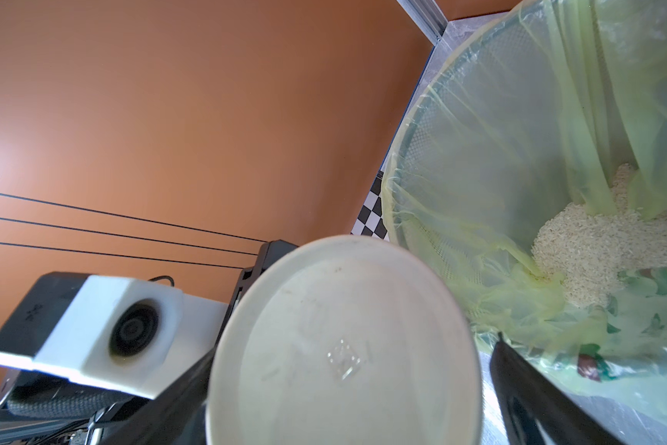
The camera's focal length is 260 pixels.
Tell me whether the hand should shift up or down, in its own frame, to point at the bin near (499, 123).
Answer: You'd move up.
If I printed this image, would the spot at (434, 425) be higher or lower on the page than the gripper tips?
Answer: The spot at (434, 425) is lower in the image.
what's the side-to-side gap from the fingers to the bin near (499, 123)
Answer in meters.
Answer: 0.138 meters right or so.
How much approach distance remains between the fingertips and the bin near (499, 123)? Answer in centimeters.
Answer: Looks like 21.0 centimeters.
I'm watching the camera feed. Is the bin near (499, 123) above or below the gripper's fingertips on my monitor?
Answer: In the image, the bin near (499, 123) is above the gripper's fingertips.
